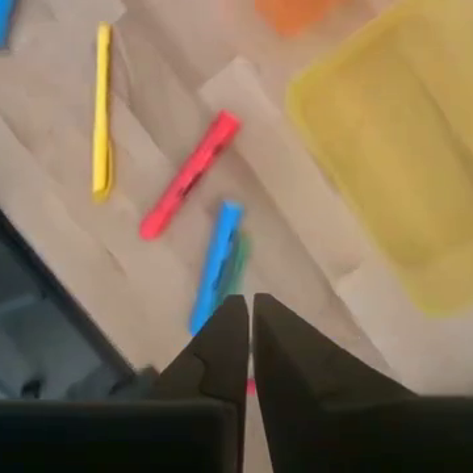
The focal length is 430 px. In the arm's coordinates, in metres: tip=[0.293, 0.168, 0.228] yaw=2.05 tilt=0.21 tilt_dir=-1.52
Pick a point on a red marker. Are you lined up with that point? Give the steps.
Red marker: pixel (191, 174)
Going straight down, the gripper lands at: (281, 181)
Gap right in the picture ≈ -0.069 m
Gap up in the picture ≈ 0.006 m
Picture right, in the arm's axes = (cos(yaw), sin(yaw)) = (cos(2.05), sin(2.05)) = (-0.461, 0.887)
Picture up, in the arm's axes = (-sin(yaw), cos(yaw)) = (-0.887, -0.461)
Move = gap right * picture right + gap up * picture up = -0.069 * (-0.461, 0.887) + 0.006 * (-0.887, -0.461) = (0.026, -0.064) m
Target = tip + move = (0.293, 0.168) + (0.026, -0.064) = (0.319, 0.104) m
Distance to move = sqrt(0.026^2 + (-0.064)^2) = 0.069 m
Lined up (within 0.02 m)? 0.069 >= 0.02, so no
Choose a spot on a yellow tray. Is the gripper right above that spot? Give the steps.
Yellow tray: pixel (450, 157)
Going straight down, the gripper lands at: (281, 181)
Gap right in the picture ≈ 0.124 m
Gap up in the picture ≈ 0.021 m
Picture right, in the arm's axes = (cos(yaw), sin(yaw)) = (cos(2.05), sin(2.05)) = (-0.461, 0.887)
Picture up, in the arm's axes = (-sin(yaw), cos(yaw)) = (-0.887, -0.461)
Move = gap right * picture right + gap up * picture up = 0.124 * (-0.461, 0.887) + 0.021 * (-0.887, -0.461) = (-0.076, 0.100) m
Target = tip + move = (0.293, 0.168) + (-0.076, 0.100) = (0.217, 0.268) m
Distance to move = sqrt((-0.076)^2 + 0.100^2) = 0.126 m
Lined up (within 0.02 m)? 0.126 >= 0.02, so no
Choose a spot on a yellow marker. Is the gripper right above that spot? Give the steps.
Yellow marker: pixel (101, 111)
Going straight down, the gripper lands at: (281, 181)
Gap right in the picture ≈ -0.142 m
Gap up in the picture ≈ 0.054 m
Picture right, in the arm's axes = (cos(yaw), sin(yaw)) = (cos(2.05), sin(2.05)) = (-0.461, 0.887)
Picture up, in the arm's axes = (-sin(yaw), cos(yaw)) = (-0.887, -0.461)
Move = gap right * picture right + gap up * picture up = -0.142 * (-0.461, 0.887) + 0.054 * (-0.887, -0.461) = (0.018, -0.151) m
Target = tip + move = (0.293, 0.168) + (0.018, -0.151) = (0.311, 0.017) m
Distance to move = sqrt(0.018^2 + (-0.151)^2) = 0.152 m
Lined up (within 0.02 m)? 0.152 >= 0.02, so no
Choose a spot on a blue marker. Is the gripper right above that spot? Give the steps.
Blue marker: pixel (216, 263)
Going straight down, the gripper lands at: (281, 181)
Gap right in the picture ≈ -0.049 m
Gap up in the picture ≈ -0.066 m
Picture right, in the arm's axes = (cos(yaw), sin(yaw)) = (cos(2.05), sin(2.05)) = (-0.461, 0.887)
Picture up, in the arm's axes = (-sin(yaw), cos(yaw)) = (-0.887, -0.461)
Move = gap right * picture right + gap up * picture up = -0.049 * (-0.461, 0.887) + (-0.066) * (-0.887, -0.461) = (0.081, -0.013) m
Target = tip + move = (0.293, 0.168) + (0.081, -0.013) = (0.374, 0.155) m
Distance to move = sqrt(0.081^2 + (-0.013)^2) = 0.082 m
Lined up (within 0.02 m)? 0.082 >= 0.02, so no
